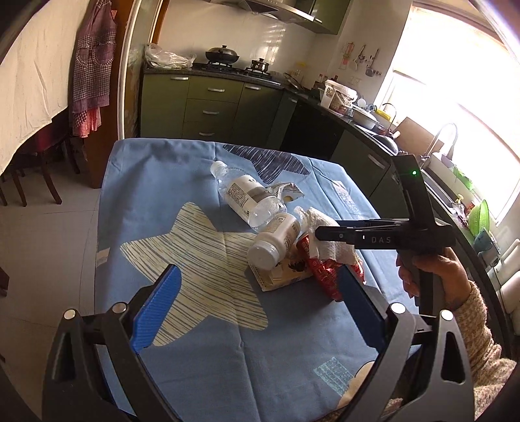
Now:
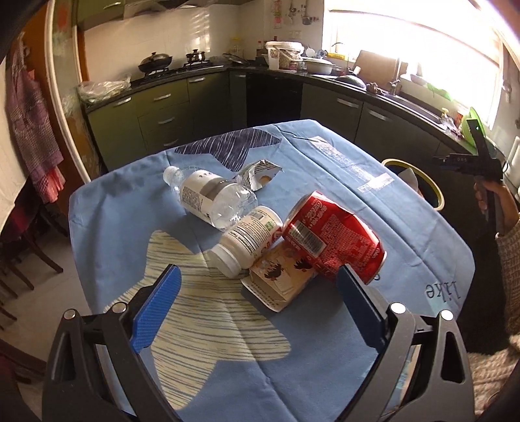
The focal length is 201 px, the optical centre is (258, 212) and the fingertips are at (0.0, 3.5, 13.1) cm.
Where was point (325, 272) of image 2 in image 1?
[322, 278]
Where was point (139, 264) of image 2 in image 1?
[168, 221]
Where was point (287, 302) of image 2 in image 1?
[273, 286]
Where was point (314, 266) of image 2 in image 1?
[312, 270]
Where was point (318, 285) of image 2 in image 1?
[299, 286]
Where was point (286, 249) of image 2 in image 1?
[288, 253]
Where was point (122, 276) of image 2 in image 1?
[150, 224]
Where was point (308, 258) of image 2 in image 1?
[313, 263]
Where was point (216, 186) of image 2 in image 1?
[262, 193]
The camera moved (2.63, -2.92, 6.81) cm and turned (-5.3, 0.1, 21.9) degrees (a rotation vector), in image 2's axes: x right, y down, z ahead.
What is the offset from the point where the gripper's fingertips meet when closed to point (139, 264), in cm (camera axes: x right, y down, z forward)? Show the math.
In image 1: (168, 221)
Lens distortion: too large to triangulate
Depth: about 22.5 cm
Right of the camera: about -15.7 cm
Down from the camera: about 6.9 cm
From the fingertips = (right, down, depth) - fingertips = (-15.7, 6.9, 22.5) - (0.0, 3.5, 13.1) = (-15.7, 3.4, 9.4) cm
Between the fingers? no
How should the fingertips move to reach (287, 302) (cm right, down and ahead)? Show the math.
In image 1: (273, 286)
Lens distortion: small
Corrected for the turn = (273, 286) rotated by (5.3, -0.1, -21.9) degrees = (295, 255)
Parallax in y = 255 - 302 = -47 px
Pixels from centre = 255 - 212 = 43 px
Depth = (focal length * move down - pixels from centre * move ahead) / parallax = (201 * (-2.92) - 43 * 6.81) / (-47) = (-586.92 - 292.83) / (-47) = -879.75 / (-47) = 18.7 cm
Right of the camera: about 3.0 cm
Down from the camera: about 9.1 cm
From the fingertips = (right, down, depth) - fingertips = (3.0, 9.1, 18.7) - (0.0, 3.5, 13.1) = (3.0, 5.6, 5.6) cm
Between the fingers? no
